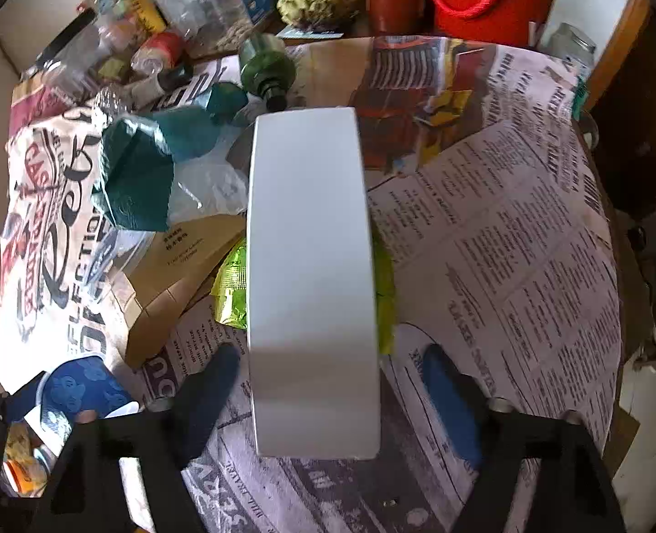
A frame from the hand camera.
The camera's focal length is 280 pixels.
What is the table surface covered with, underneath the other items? Sheets of newspaper
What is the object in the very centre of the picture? It is a long, plain white box.
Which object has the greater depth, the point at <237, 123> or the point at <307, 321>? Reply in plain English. In this photo, of the point at <237, 123> and the point at <307, 321>, the more distant one is the point at <237, 123>.
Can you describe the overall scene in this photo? A robot gripper's dark fingers reach in from the bottom towards a plain white box on a newspaper-covered surface. Shiny green wrapping shows on both sides of the box, and an open piece of brown cardboard lies to its left. Bottles, plastic packaging and other clutter fill the upper left, with something bright red at the top.
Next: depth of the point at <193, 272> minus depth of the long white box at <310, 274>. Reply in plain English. The depth gap between the long white box at <310, 274> and the farther point at <193, 272> is 32 millimeters.
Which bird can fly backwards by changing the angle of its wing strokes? The hummingbird can fly backwards.
